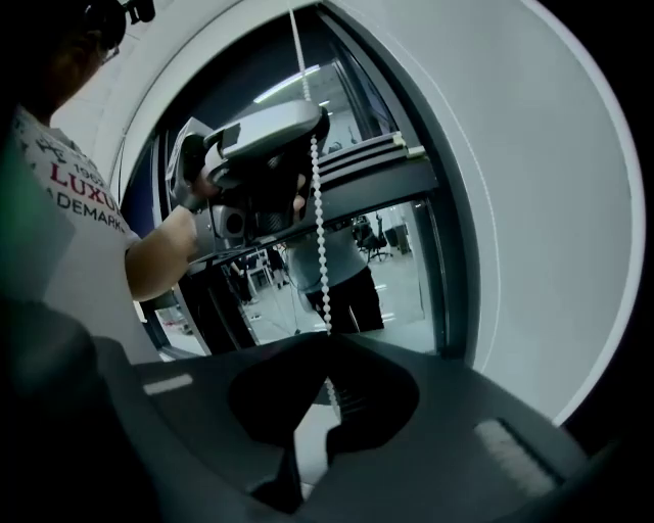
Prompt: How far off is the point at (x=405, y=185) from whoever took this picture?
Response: 27.0 centimetres.

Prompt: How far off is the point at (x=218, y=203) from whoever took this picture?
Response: 11.6 centimetres.

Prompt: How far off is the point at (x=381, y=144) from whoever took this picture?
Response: 25.8 centimetres.

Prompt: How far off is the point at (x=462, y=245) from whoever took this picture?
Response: 23.9 centimetres.

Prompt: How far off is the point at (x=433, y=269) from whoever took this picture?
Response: 41.4 centimetres.

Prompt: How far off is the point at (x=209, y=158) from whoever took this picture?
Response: 9.4 centimetres.

